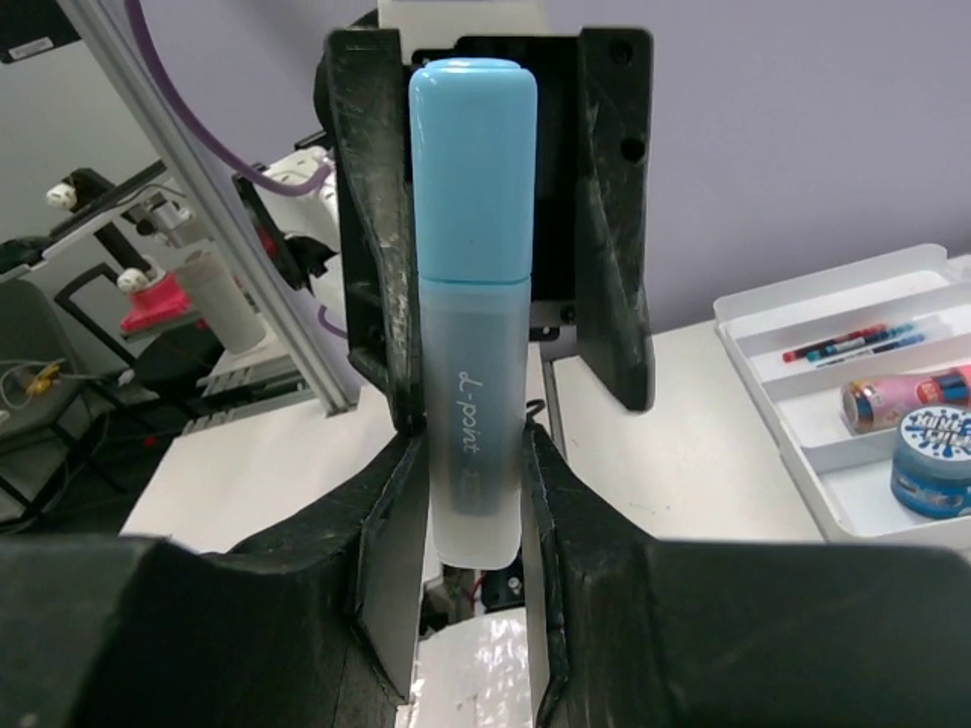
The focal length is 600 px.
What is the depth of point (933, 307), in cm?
64.9
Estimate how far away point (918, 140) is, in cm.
68.6
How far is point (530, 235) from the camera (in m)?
0.12
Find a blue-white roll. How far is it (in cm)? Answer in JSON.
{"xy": [932, 451], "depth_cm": 44.9}
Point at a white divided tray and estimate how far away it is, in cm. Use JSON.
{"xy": [838, 466], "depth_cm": 53.5}
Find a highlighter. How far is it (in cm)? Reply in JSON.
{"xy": [474, 105], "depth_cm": 10.5}
